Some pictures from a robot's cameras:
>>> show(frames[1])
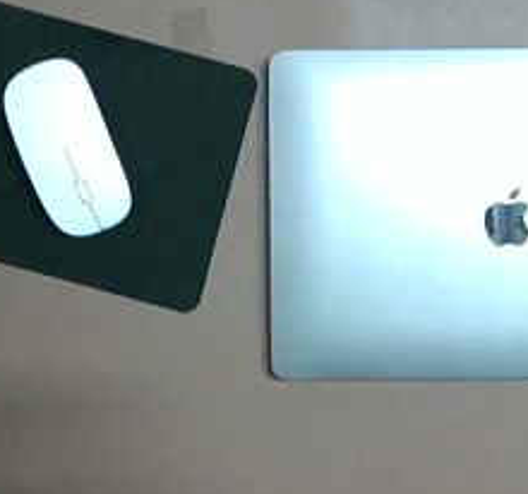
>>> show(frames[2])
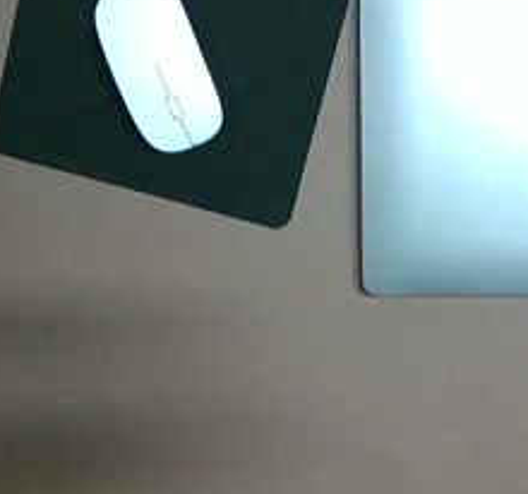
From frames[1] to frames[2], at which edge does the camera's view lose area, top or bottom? Top
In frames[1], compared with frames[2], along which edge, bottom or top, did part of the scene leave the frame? Bottom
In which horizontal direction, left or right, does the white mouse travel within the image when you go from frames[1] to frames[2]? Right
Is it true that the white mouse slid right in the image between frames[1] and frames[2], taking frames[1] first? Yes
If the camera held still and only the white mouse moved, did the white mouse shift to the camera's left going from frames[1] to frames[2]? No
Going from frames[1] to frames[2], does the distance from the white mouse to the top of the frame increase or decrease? Decrease
